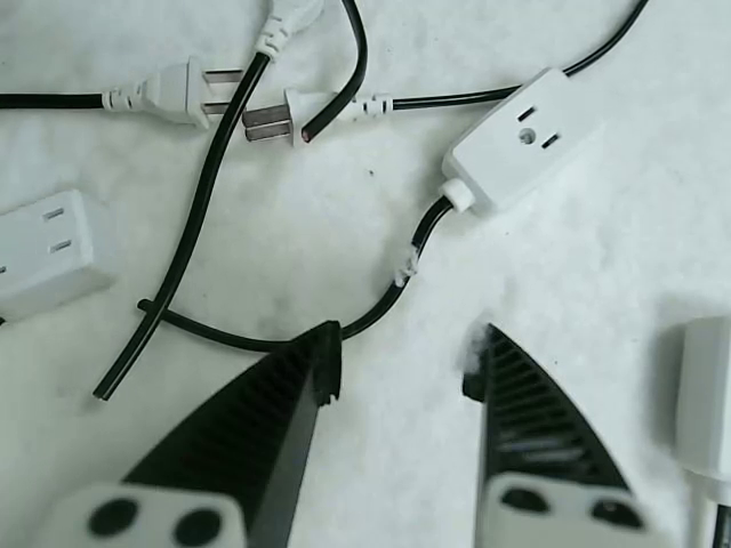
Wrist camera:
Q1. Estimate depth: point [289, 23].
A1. Looks like 18.9 centimeters.

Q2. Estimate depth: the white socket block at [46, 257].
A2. Looks like 16.6 centimeters.

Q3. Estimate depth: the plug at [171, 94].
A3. Looks like 18.3 centimeters.

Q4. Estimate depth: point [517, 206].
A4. Looks like 18.8 centimeters.

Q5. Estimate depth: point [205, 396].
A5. Looks like 17.2 centimeters.

